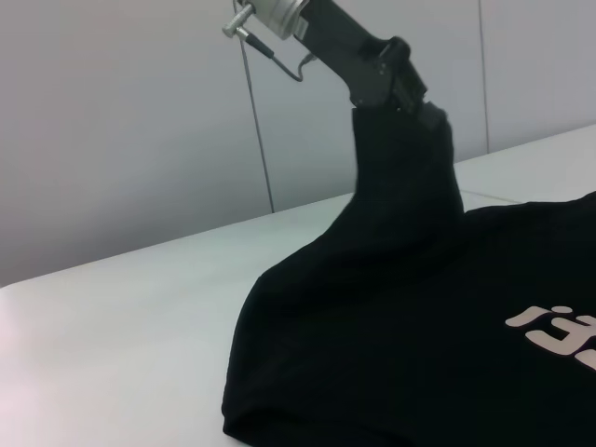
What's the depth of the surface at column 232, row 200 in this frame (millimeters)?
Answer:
859
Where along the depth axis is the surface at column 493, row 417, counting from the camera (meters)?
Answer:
0.306
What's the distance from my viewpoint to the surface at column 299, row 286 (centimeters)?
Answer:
48.5
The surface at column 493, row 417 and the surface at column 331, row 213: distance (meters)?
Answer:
0.484
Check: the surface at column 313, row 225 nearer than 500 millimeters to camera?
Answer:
No.
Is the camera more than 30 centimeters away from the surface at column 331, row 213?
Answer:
Yes.
